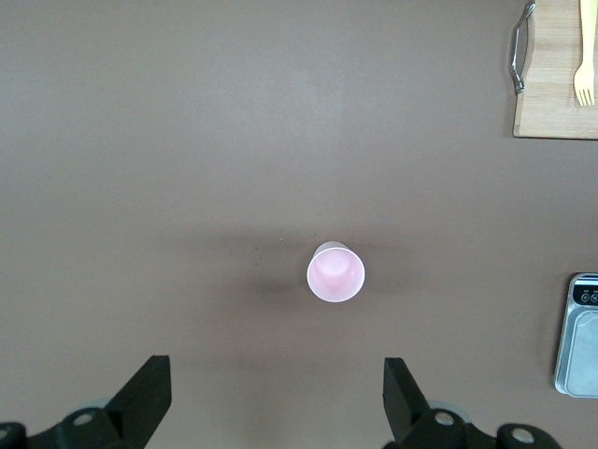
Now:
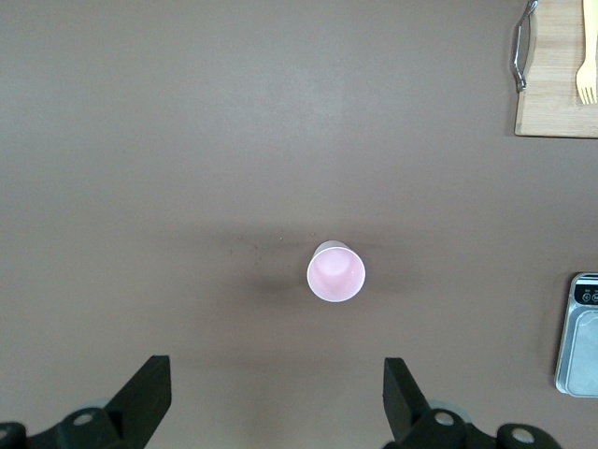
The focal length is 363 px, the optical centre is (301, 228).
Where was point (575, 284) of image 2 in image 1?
[573, 285]
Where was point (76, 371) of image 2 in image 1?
[76, 372]
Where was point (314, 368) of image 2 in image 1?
[314, 368]
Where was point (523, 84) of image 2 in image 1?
[521, 86]
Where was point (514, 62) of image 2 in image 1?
[512, 64]
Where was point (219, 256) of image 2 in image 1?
[219, 257]
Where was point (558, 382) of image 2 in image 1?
[557, 382]
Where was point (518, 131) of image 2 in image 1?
[516, 132]
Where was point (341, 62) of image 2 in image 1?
[341, 64]
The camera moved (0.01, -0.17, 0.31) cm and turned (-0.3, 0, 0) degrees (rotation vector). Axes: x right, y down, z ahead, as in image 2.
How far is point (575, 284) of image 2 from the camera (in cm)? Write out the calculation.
In image 1: (573, 285)
Lens distortion: small
Corrected for the turn = (573, 285) rotated by (0.3, 0, 0) degrees = (573, 283)
Parallax in x = 573 - 575 = -2 px, too small to triangulate
Depth ≈ 55.0 cm
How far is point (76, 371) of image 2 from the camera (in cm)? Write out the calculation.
In image 1: (76, 372)
Lens distortion: small
Corrected for the turn = (76, 372) rotated by (0.3, 0, 0) degrees = (76, 370)
Parallax in y = 370 - 371 = -1 px, too small to triangulate
Depth ≈ 60.5 cm
